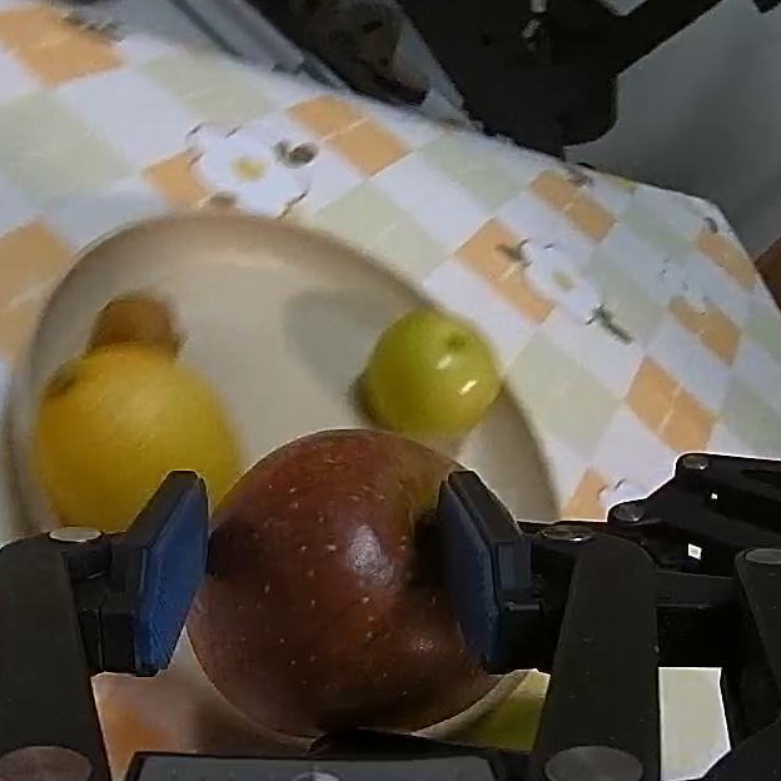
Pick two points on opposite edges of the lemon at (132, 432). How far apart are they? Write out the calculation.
True size ≈ 5.1 cm
Edge pixels: (32, 456), (223, 411)
Size in the image = √((223 - 32)² + (456 - 411)²) = 196 px
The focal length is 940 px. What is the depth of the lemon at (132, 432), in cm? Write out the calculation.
Distance from the camera = focal length · true size / size in the image = 940 · 5.1 / 196 = 24.5 cm
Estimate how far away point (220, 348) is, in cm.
32.3
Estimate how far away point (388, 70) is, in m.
1.53
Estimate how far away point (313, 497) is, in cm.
15.5
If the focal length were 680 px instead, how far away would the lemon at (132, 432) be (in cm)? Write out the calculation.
Distance from the camera = focal length · true size / size in the image = 680 · 5.1 / 196 = 17.7 cm
